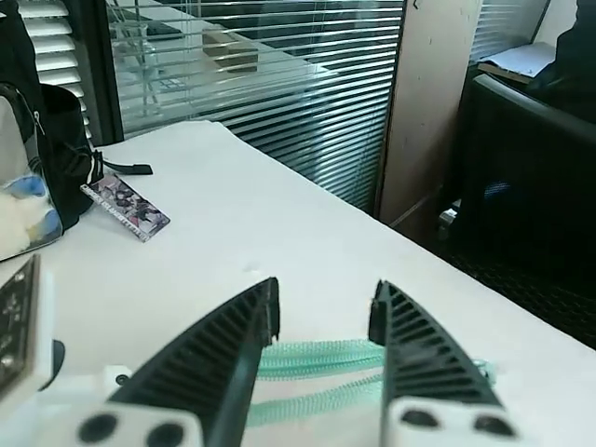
Of the dark bag near (37,140) and the tag near (127,207), the one with the larger depth is the tag.
The range from the camera to the spot at (443,131) is 172 centimetres.
The photo places the spot at (161,162) at a depth of 66 centimetres.
When the spot at (226,335) and the spot at (341,66) are compared by distance to the camera, the closer is the spot at (226,335).
Between the spot at (273,405) and the spot at (521,41), the one that lies farther from the camera is the spot at (521,41).
